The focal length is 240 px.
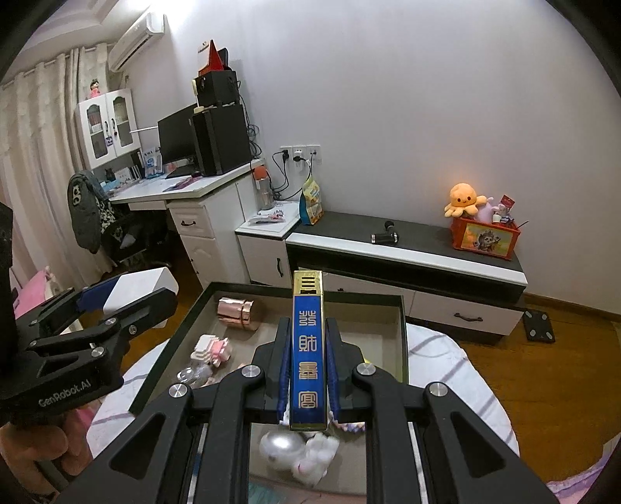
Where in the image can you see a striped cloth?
[458,372]

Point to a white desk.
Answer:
(186, 194)

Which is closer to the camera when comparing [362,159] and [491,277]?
[491,277]

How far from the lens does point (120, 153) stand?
5.012ft

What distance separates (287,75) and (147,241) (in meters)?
1.474

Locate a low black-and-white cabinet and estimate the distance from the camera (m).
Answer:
(408, 252), 0.951 m

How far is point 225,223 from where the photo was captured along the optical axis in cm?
115.2

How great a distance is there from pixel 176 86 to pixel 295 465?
6.786 ft

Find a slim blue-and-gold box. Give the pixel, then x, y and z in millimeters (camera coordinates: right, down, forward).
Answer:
(309, 345), at (1, 34, 98)

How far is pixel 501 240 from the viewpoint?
0.794m

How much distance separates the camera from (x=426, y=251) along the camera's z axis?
0.946 m

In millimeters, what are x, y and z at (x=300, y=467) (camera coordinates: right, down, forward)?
(-5, 163, 144)

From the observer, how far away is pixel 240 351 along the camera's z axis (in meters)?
0.299

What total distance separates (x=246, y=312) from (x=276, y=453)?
0.185 m

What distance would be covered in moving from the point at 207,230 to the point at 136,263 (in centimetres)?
105.5

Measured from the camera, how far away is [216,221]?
3.568 feet

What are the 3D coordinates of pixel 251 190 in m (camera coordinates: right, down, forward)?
(-0.306, -0.426, 1.277)

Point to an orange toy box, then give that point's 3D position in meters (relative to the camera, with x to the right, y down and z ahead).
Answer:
[485, 235], at (0.787, -0.137, 0.827)

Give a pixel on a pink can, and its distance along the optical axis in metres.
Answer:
(237,314), 0.306 metres

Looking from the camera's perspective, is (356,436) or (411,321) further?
(411,321)

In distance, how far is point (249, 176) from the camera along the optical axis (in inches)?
48.72

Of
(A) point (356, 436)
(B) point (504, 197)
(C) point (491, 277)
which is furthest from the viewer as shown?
(B) point (504, 197)

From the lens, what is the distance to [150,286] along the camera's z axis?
12.8cm
